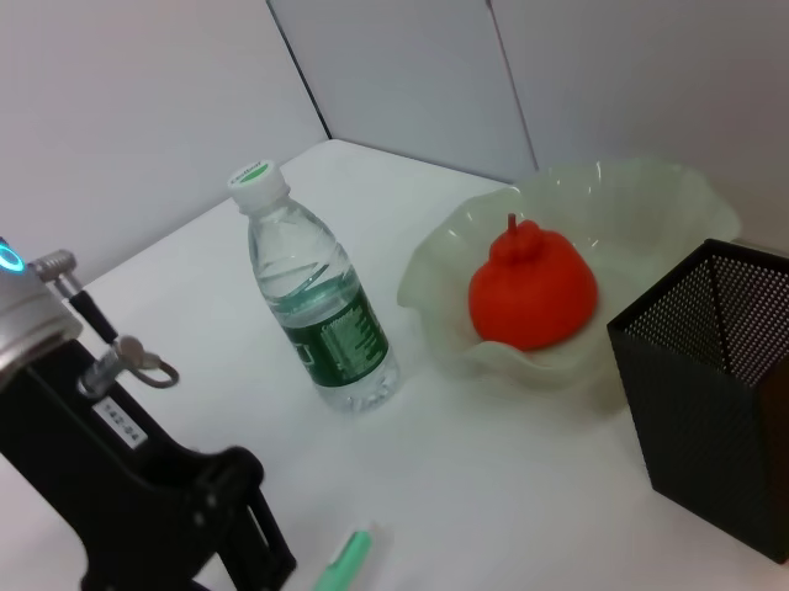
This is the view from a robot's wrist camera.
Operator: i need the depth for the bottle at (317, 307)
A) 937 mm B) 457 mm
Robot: B) 457 mm
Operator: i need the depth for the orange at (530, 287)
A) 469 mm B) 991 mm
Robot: A) 469 mm
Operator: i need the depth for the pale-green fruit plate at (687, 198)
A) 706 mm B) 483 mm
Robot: B) 483 mm
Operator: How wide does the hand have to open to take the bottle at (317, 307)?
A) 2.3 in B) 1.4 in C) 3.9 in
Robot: A) 2.3 in
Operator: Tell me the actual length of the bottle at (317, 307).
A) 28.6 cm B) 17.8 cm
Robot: B) 17.8 cm
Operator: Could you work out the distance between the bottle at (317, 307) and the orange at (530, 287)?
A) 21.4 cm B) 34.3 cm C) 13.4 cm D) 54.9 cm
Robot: C) 13.4 cm
